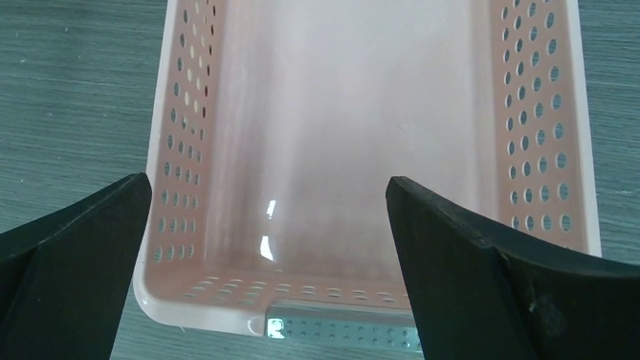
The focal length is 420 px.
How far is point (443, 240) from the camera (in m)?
0.102
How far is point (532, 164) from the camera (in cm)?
22.6
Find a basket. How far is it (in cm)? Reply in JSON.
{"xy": [372, 57], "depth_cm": 29.3}
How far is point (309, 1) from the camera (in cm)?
30.8
